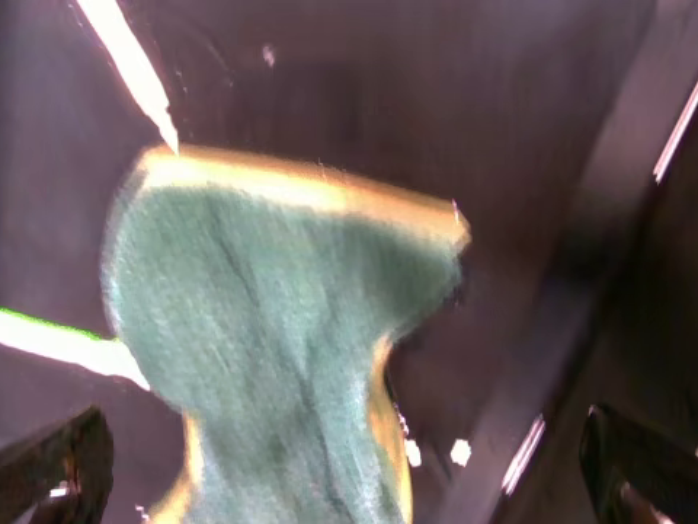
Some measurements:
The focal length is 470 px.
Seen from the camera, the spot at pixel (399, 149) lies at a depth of 11.6 cm.
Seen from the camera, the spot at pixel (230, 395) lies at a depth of 9.7 cm.
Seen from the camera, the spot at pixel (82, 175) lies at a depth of 11.1 cm.
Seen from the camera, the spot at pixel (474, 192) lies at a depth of 12.2 cm.
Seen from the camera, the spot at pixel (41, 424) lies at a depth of 13.0 cm.
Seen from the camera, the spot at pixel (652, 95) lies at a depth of 11.8 cm.
